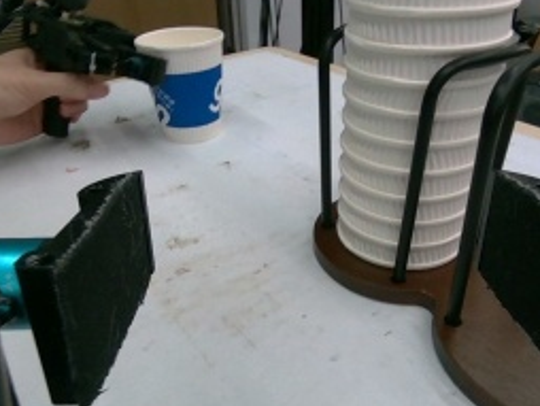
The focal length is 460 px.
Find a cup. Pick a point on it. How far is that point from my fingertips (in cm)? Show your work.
Where the fingertips would meet: at (314, 260), depth ≈ 11.2 cm
Cup: at (198, 60), depth ≈ 39.6 cm
Ahead = object depth - fingertip depth = 39.6 - 11.2 = 28.4 cm
Right of the fingertips ≈ -7.6 cm
Down from the fingertips ≈ -15.1 cm
Total distance = √(ahead² + right² + down²) = √(28.4² + (-7.6)² + (-15.1)²) = 33.1 cm
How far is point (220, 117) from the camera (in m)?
0.45
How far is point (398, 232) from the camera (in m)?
0.24
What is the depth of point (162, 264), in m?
0.29
